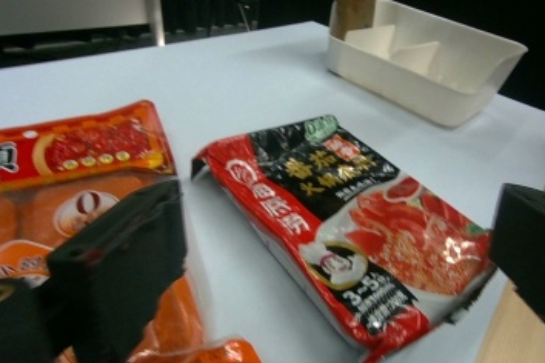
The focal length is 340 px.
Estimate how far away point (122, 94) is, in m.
0.351
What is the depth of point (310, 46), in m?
0.572
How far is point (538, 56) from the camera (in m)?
0.591
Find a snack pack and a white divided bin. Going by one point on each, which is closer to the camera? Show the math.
Snack pack: pixel (382, 251), depth: about 19.5 cm
White divided bin: pixel (422, 59), depth: about 48.0 cm
Comparison: 19.5 < 48.0
Closer to the camera: snack pack
